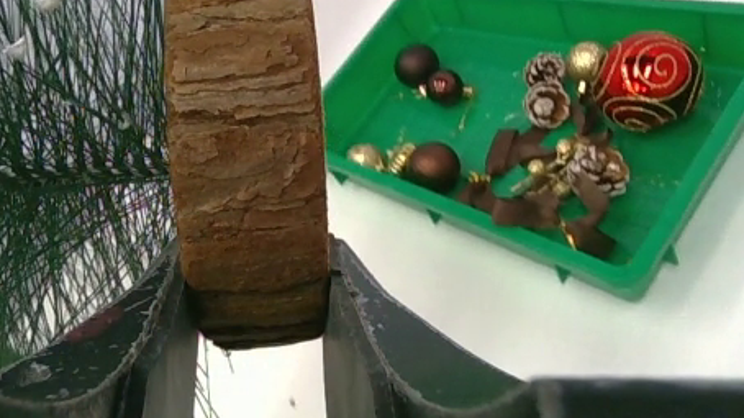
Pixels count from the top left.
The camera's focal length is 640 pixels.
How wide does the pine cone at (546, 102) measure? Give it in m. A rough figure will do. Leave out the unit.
0.04

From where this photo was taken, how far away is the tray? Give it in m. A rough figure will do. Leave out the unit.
0.69

